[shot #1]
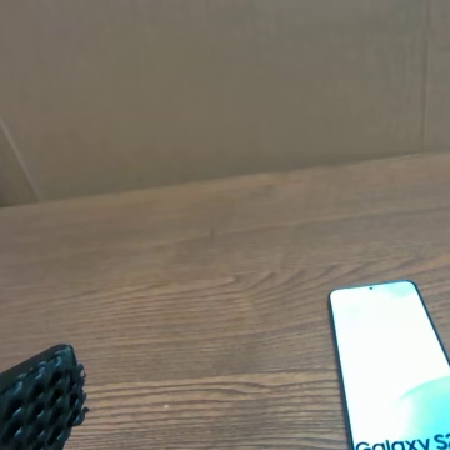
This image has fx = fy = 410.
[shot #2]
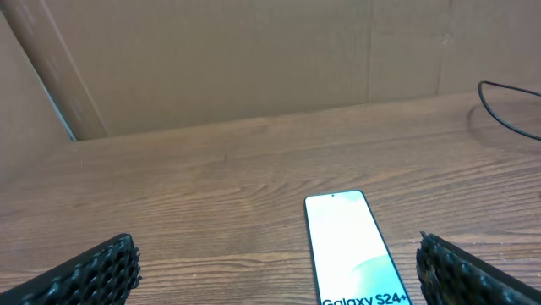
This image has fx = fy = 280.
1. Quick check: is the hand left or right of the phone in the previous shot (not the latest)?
Left.
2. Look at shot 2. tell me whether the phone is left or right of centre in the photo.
Right.
